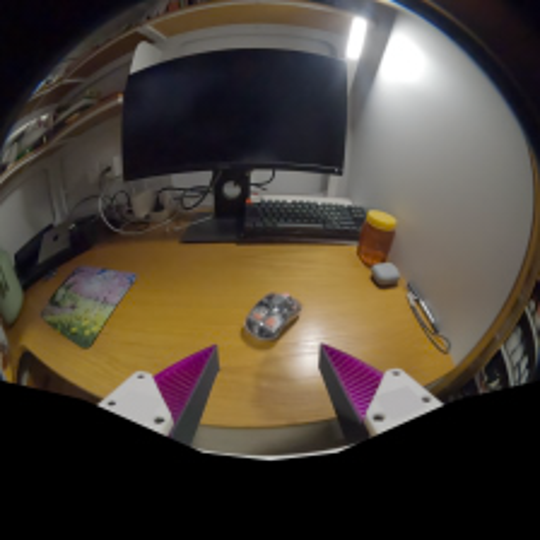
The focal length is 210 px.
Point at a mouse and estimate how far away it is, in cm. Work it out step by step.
Position in the image: (273, 314)
Opposite edges: (259, 302), (283, 326)
Apparent size = sqrt((283 - 259)^2 + (326 - 302)^2) = 34 px
Physical size: about 5.1 cm
Distance = focal length * physical size / apparent size = 210 * 5.1 / 34 = 31.5 cm
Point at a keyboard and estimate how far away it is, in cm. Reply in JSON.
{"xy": [321, 222], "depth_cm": 51.9}
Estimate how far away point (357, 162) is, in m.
0.593
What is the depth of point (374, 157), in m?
0.489
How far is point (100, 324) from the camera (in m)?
0.275
